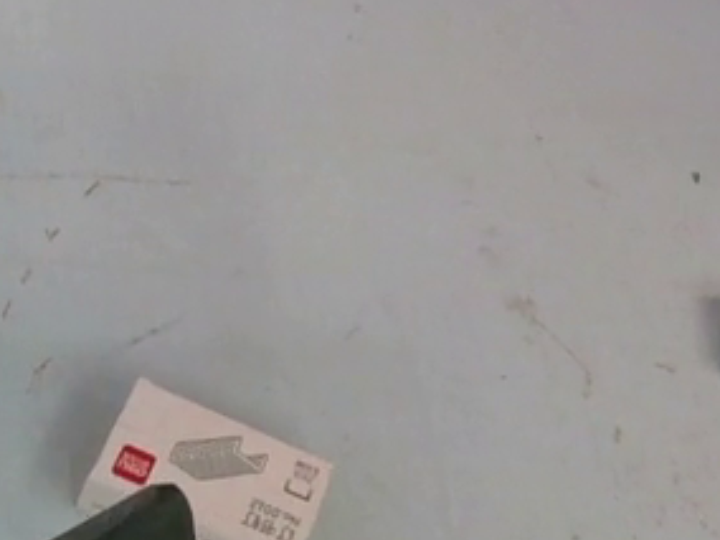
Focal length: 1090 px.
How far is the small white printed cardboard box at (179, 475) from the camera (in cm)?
26.1
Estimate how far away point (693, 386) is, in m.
0.38
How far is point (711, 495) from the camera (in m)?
0.36
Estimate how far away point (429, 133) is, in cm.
37.7
